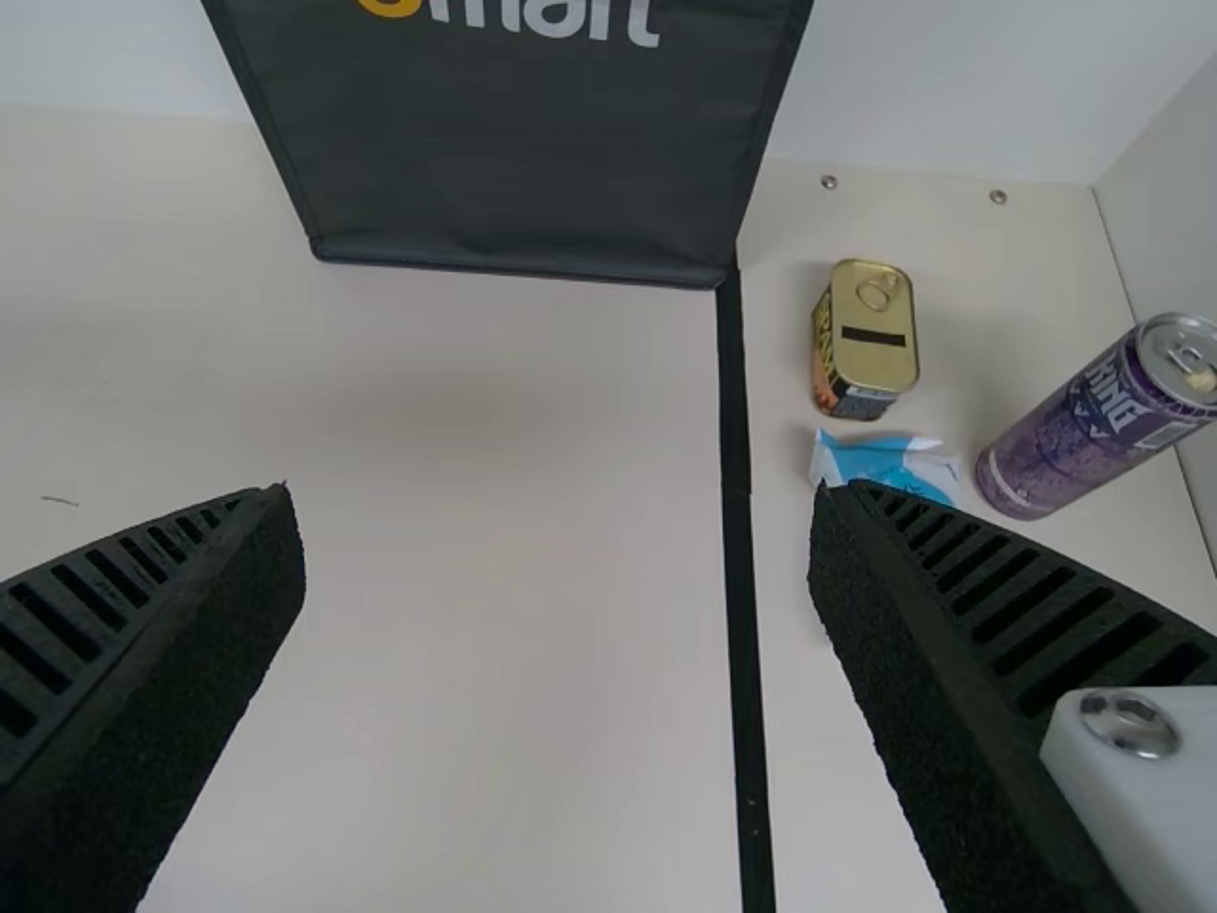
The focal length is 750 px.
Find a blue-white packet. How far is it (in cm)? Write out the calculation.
Location: (909, 465)
Opposite edges: (814, 454), (959, 475)
Size in pixels = sqrt((959 - 814)**2 + (475 - 454)**2) = 147 px
Actual size ~ 8.4 cm
Depth = focal length * actual size / size in pixels = 750 * 8.4 / 147 = 42.9 cm
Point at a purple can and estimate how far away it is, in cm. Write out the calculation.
Location: (1147, 390)
Opposite edges: (1078, 374), (1132, 466)
Size in pixels = sqrt((1132 - 1078)**2 + (466 - 374)**2) = 107 px
Actual size ~ 5.5 cm
Depth = focal length * actual size / size in pixels = 750 * 5.5 / 107 = 38.6 cm
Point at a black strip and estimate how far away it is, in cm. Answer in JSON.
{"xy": [733, 388], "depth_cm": 50.5}
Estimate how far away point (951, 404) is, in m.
0.512
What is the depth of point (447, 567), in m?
0.438
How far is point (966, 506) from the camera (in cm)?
48.1
